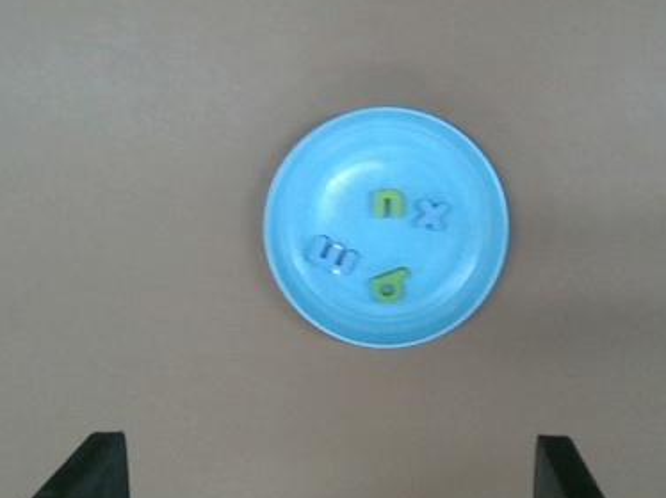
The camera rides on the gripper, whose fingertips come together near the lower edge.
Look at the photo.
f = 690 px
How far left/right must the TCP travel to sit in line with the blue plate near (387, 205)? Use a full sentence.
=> The side-to-side move that centers the gripper on the blue plate is 20 millimeters to the right.
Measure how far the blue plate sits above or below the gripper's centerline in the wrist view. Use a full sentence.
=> To bring the jaws onto the blue plate vertically in the wrist view, the gripper should travel 32 millimeters up.
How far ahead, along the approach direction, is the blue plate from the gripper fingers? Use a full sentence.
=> The blue plate lies ahead of the gripper tips, along the gripper axis, by 426 millimeters.
